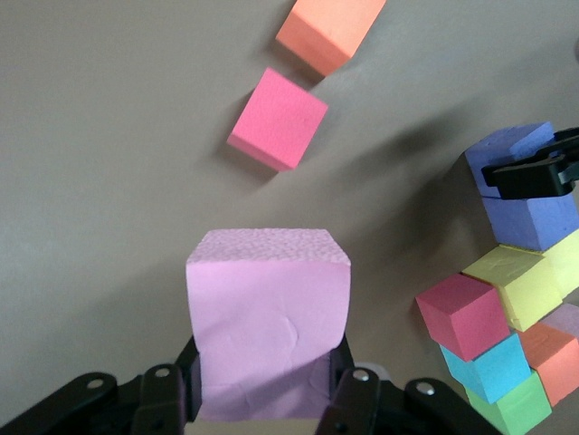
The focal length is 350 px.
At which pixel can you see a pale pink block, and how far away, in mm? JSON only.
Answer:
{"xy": [269, 317], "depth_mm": 126}

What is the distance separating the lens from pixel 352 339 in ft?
1.282

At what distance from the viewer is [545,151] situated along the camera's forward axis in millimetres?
313

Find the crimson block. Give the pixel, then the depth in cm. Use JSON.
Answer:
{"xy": [460, 312], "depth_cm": 35.2}

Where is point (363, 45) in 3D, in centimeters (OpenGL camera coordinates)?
(7.3, 17.9, -35.6)

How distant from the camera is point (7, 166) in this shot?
0.952 feet

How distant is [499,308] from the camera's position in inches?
14.32

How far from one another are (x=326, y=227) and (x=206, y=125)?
15.6 cm

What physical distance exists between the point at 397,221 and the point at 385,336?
13.3 centimetres

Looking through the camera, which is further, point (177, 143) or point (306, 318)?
point (177, 143)

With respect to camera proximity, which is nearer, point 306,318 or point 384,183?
point 306,318

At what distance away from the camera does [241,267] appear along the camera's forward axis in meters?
0.122

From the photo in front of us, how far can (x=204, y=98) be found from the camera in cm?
32.4

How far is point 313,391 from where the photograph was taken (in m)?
0.133

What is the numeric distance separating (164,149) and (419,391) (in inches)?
11.42

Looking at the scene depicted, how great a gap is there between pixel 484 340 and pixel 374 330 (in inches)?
4.45

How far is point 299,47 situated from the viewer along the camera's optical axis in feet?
1.068

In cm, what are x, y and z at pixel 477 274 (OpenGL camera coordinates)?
(21.2, -6.0, -39.9)

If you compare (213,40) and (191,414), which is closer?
(191,414)
